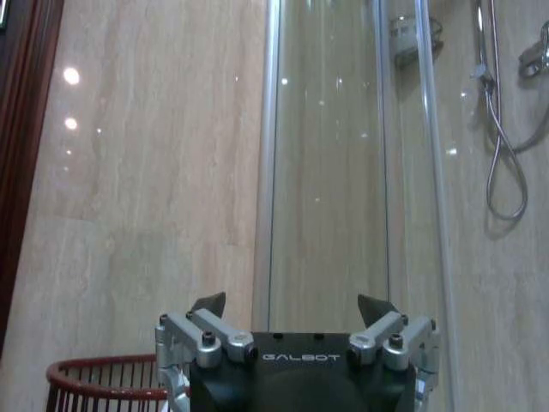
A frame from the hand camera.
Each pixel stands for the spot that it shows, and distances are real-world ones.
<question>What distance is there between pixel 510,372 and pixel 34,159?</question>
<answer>About 142.2 centimeters</answer>
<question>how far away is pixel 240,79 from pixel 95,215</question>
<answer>About 48.0 centimeters</answer>
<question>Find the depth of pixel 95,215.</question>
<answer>About 57.5 centimeters</answer>
